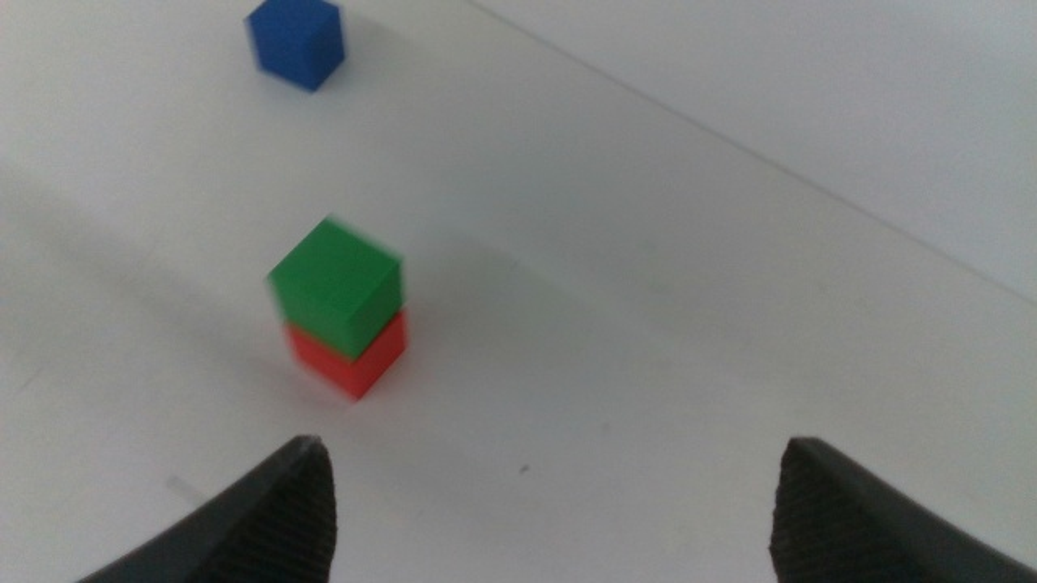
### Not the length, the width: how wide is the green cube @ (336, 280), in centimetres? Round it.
Approximately 7 centimetres

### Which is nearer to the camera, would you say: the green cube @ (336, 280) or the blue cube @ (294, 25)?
The green cube

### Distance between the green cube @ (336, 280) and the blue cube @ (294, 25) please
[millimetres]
Approximately 277 millimetres

